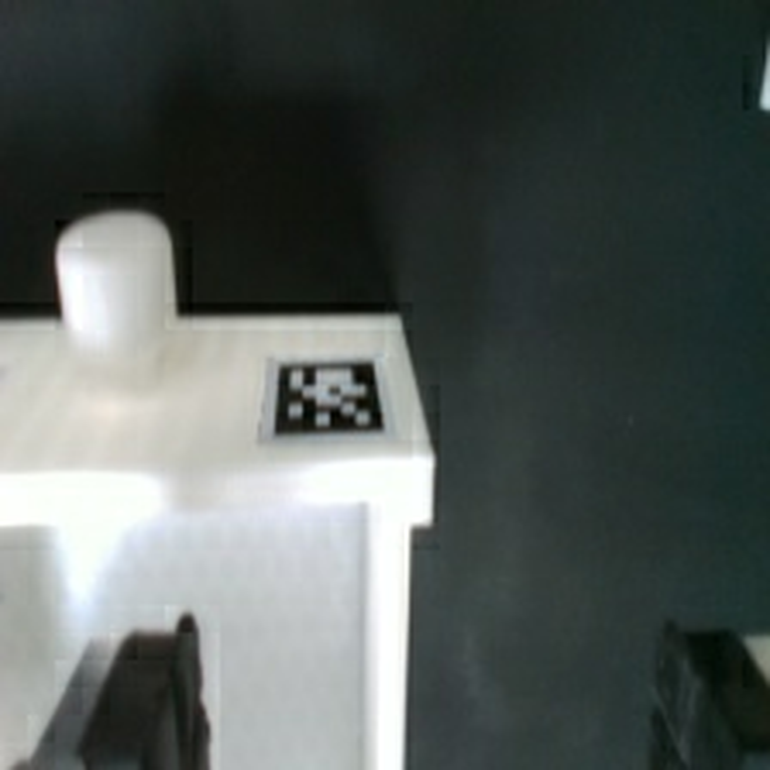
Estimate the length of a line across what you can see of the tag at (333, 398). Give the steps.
Actual size ≈ 1.9 cm
Edges: (276, 398), (376, 398)
Size in the image = 376 - 276 = 100 px
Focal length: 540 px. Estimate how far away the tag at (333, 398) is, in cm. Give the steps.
Distance = focal length · actual size / size in the image = 540 · 1.9 / 100 = 10.3 cm
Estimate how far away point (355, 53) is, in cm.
11.8
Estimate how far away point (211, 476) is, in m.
0.090
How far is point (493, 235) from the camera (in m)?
0.131
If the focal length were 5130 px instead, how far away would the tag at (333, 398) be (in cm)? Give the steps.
Distance = focal length · actual size / size in the image = 5130 · 1.9 / 100 = 97.5 cm
